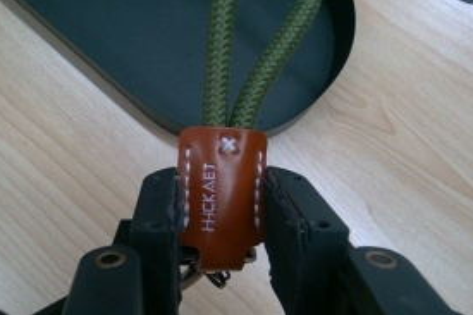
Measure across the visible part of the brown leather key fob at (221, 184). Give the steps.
True span ≈ 3.8 cm
Edges: (221, 128), (221, 271)
Apparent span = 271 - 128 = 143 px
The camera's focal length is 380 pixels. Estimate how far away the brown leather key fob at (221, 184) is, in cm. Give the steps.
Depth = focal length * true span / apparent span = 380 * 3.8 / 143 = 10.1 cm
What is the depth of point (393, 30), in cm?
25.6
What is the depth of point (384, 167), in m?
0.241
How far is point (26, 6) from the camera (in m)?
0.252
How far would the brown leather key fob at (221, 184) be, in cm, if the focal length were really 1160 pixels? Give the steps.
Depth = focal length * true span / apparent span = 1160 * 3.8 / 143 = 30.8 cm
